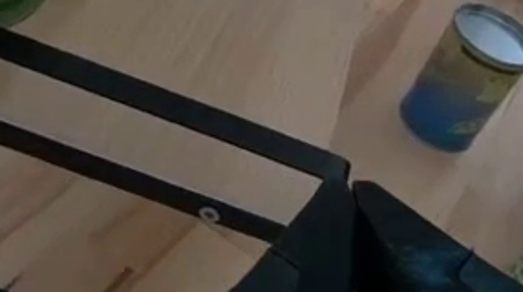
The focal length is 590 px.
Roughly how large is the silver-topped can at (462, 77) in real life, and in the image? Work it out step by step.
Real size ~ 11.5 cm
Edge pixels: (419, 135), (510, 16)
Size in pixels = sqrt((510 - 419)**2 + (135 - 16)**2) = 150 px
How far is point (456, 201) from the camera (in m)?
0.44
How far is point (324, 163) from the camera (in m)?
0.18
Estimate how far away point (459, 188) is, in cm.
45.3
